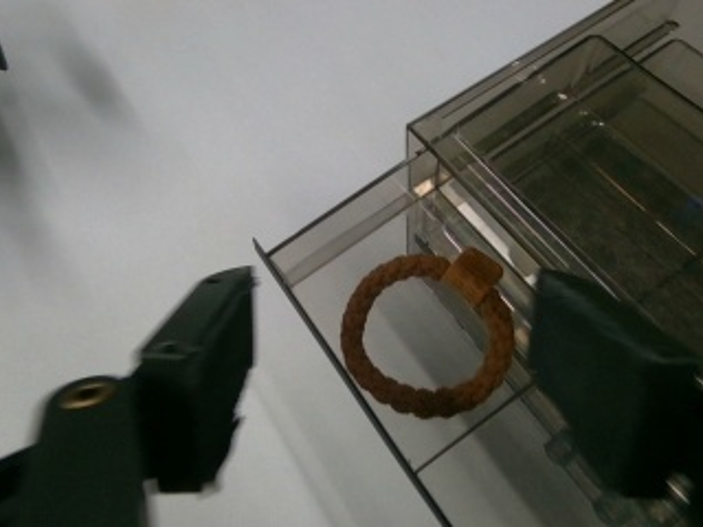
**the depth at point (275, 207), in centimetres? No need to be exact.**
Approx. 27 cm.

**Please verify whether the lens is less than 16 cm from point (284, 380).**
No.

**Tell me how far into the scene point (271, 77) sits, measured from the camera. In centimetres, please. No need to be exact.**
Approx. 30 cm.

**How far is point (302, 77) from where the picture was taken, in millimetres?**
Approx. 301 mm.

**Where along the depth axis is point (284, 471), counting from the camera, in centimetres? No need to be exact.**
Approx. 21 cm.

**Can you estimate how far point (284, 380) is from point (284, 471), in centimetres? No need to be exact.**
Approx. 4 cm.

